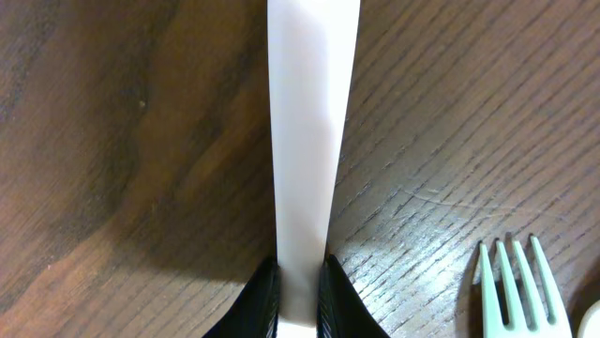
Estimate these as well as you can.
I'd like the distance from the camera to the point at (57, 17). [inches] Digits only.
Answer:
3.1
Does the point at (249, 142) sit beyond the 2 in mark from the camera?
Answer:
Yep
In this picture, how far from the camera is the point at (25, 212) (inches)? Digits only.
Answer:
3.7
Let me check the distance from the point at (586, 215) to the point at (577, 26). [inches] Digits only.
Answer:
2.1
